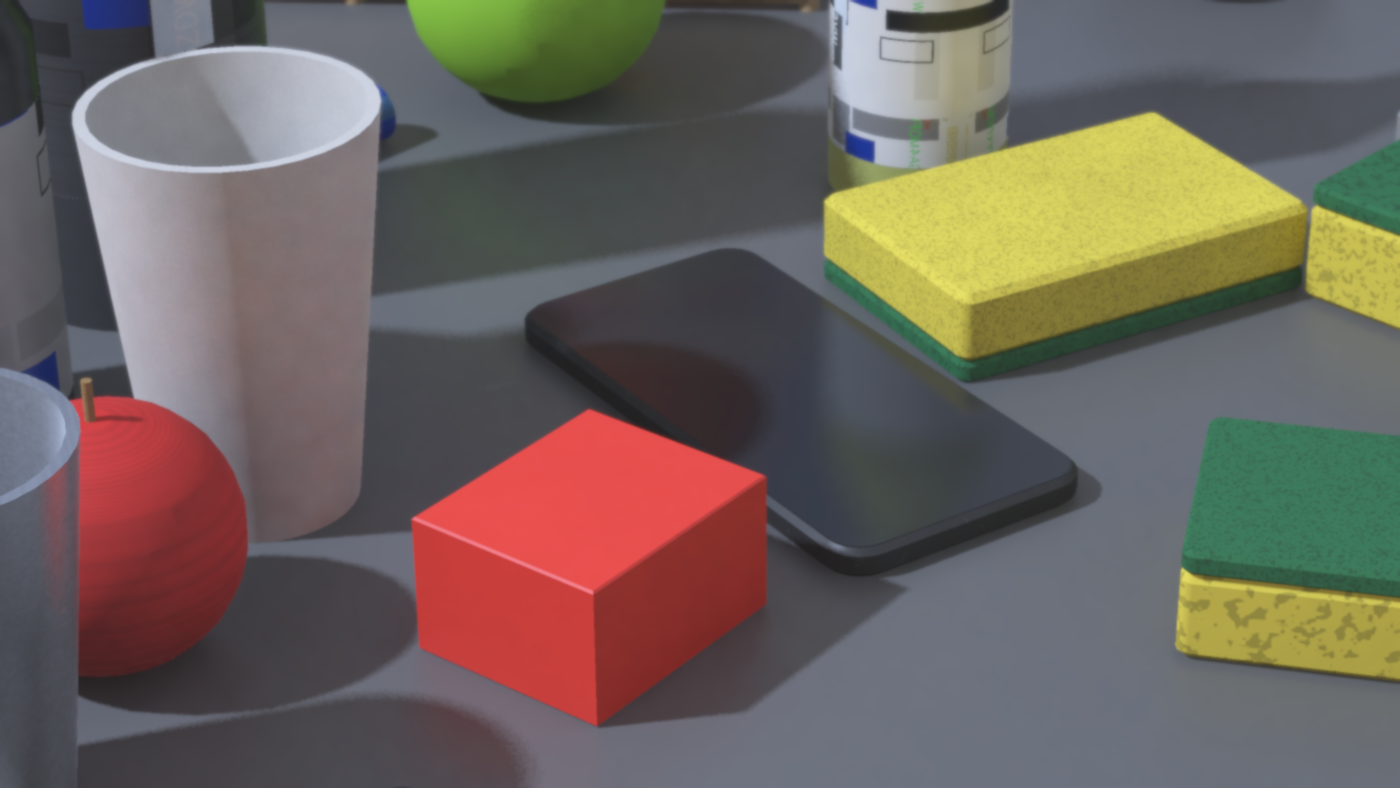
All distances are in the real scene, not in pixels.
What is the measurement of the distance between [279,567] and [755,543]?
0.12 m

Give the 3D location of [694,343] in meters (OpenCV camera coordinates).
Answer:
(-0.001, -0.014, 0.904)

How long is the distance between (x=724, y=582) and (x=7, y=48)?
0.21 meters

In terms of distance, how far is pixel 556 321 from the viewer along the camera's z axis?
916 millimetres

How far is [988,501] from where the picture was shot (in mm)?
831

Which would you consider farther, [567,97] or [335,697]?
[567,97]

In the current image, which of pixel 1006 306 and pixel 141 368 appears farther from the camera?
pixel 1006 306

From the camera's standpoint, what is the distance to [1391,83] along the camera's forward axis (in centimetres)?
107.0

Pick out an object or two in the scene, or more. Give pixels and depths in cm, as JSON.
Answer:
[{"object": "sponge", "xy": [1062, 245], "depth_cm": 91.4}, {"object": "cup", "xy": [244, 260], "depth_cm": 78.6}]

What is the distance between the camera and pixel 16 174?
82.5 centimetres

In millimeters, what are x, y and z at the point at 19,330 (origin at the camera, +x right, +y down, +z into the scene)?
(-169, -16, 842)

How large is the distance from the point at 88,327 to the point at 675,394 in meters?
0.17

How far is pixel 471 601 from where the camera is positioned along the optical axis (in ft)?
2.53

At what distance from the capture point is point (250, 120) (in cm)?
84.0

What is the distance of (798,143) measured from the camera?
1035 mm

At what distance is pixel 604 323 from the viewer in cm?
91.5

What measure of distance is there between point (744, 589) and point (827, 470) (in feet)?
0.20

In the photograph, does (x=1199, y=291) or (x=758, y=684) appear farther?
(x=1199, y=291)
